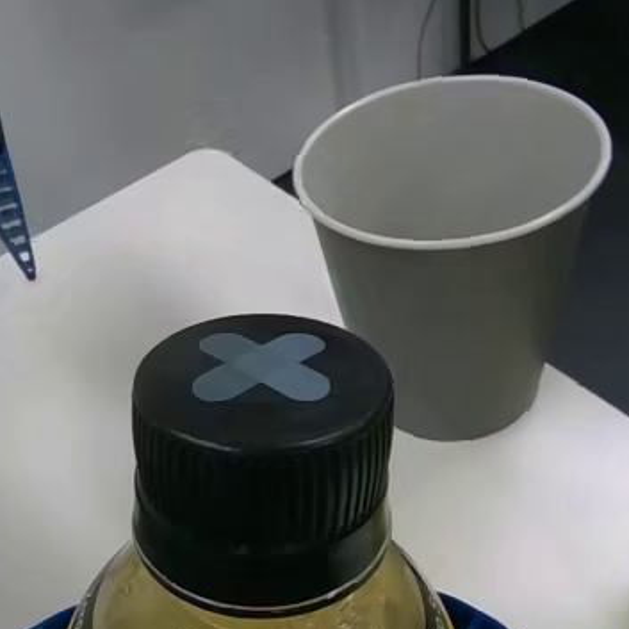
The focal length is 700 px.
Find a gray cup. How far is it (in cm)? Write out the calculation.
Location: (449, 318)
Edges: (301, 202), (564, 286)
Apparent size = sqrt((564 - 301)^2 + (286 - 202)^2) = 276 px
Actual size ≈ 18.7 cm
Depth = focal length * actual size / apparent size = 700 * 18.7 / 276 = 47.4 cm
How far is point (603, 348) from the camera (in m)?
1.552
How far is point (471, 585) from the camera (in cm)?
50.7
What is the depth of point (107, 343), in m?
0.772
